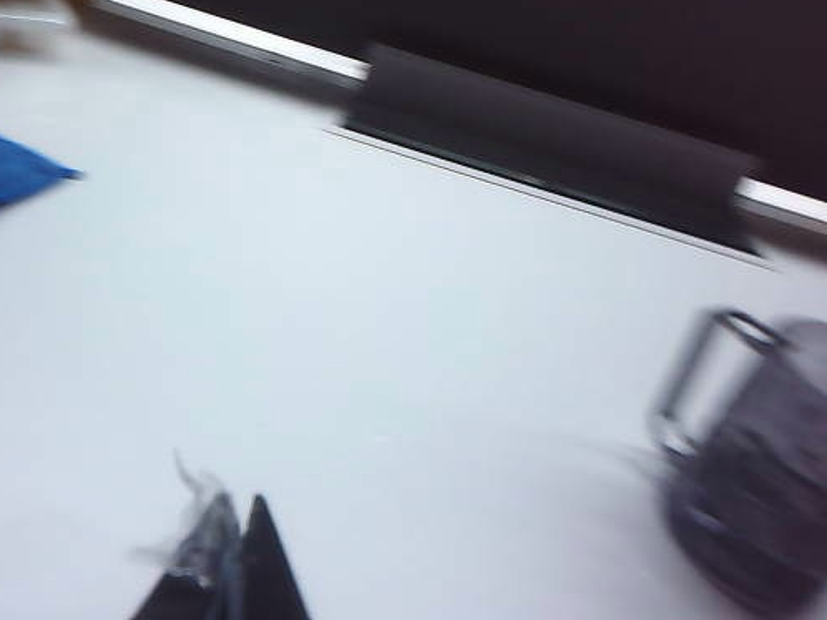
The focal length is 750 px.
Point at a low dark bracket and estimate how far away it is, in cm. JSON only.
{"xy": [545, 138], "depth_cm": 69.9}
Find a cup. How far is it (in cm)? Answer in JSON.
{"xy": [758, 472], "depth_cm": 29.3}
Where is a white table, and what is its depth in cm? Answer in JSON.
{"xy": [261, 321], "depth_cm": 39.0}
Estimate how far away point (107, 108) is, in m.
0.56
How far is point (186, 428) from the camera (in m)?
0.32
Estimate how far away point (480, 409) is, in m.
0.37
